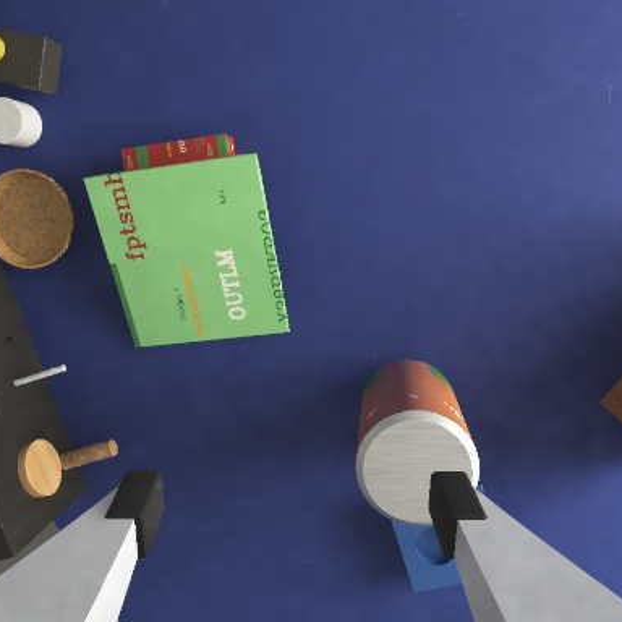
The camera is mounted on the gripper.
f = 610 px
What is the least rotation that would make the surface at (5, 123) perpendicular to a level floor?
90°.
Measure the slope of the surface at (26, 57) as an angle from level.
0°.
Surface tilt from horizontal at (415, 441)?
0°.
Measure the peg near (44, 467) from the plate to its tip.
0.6 cm.
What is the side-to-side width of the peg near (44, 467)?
4.0 cm.
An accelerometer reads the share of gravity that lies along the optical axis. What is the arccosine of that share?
11°.
